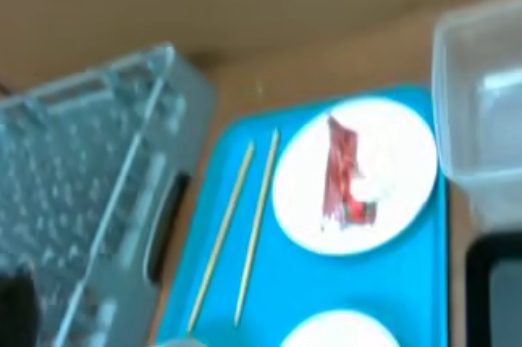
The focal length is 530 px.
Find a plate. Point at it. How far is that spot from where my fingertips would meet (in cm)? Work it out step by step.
Where the fingertips would meet: pixel (286, 295), depth ≈ 9.5 cm
Plate: pixel (391, 128), depth ≈ 57.2 cm
Forward = object depth - fingertip depth = 57.2 - 9.5 = 47.7 cm
Right of the fingertips ≈ 11.4 cm
Down from the fingertips ≈ -0.7 cm
Total distance = √(forward² + right² + down²) = √(47.7² + 11.4² + (-0.7)²) = 49.0 cm
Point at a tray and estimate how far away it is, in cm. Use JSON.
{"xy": [387, 281], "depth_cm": 48.0}
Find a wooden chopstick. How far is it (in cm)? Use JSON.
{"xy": [233, 200], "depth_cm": 63.4}
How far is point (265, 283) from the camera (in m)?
0.544
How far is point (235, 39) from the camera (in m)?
0.811
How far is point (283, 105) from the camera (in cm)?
71.4
